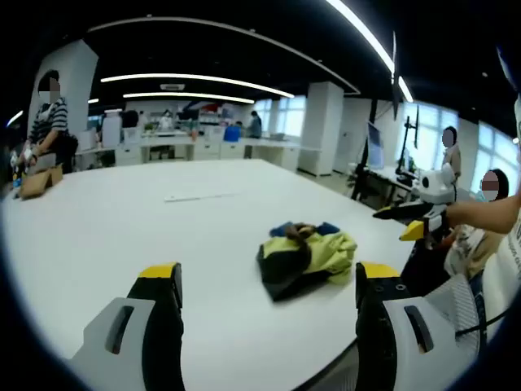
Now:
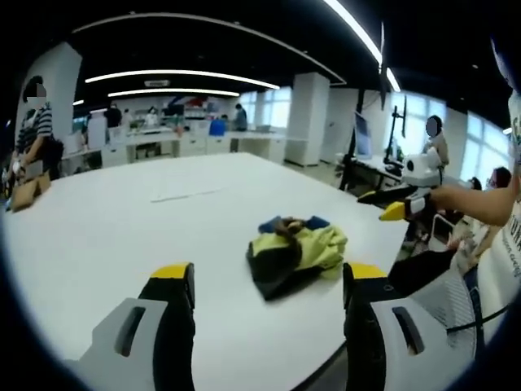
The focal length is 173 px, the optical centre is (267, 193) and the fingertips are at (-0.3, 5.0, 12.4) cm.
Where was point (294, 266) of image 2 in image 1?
[303, 269]
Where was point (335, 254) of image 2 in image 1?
[344, 259]
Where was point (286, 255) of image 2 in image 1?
[295, 258]
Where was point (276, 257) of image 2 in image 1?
[286, 260]
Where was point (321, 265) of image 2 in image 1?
[329, 269]
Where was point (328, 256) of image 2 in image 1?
[337, 261]
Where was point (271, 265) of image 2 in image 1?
[280, 268]
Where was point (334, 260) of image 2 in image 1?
[342, 265]
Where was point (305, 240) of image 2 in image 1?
[315, 245]
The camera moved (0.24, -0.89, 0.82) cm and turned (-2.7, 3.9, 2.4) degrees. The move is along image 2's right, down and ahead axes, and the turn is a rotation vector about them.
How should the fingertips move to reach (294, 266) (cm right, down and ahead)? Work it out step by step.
Same point in image 1: (303, 269)
Lens distortion: small
Corrected for the turn = (303, 269) rotated by (2.7, -3.9, -2.4) degrees = (293, 257)
Disparity in y = 257 − 266 = -9 px, too small to triangulate
Depth ≈ 26.8 cm
Right of the camera ≈ 4.5 cm
Down from the camera ≈ 12.1 cm
Offset = (right, down, depth) − fingertips = (4.5, 12.1, 26.8) − (-0.3, 5.0, 12.4) = (4.8, 7.1, 14.4) cm
Between the fingers? no
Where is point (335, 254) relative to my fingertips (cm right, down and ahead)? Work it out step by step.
Same point in image 1: (344, 259)
Lens distortion: too large to triangulate
Depth ≈ 27.7 cm
Right of the camera ≈ 12.1 cm
Down from the camera ≈ 10.9 cm
Offset = (right, down, depth) − fingertips = (12.1, 10.9, 27.7) − (-0.3, 5.0, 12.4) = (12.4, 5.9, 15.3) cm
Between the fingers? no
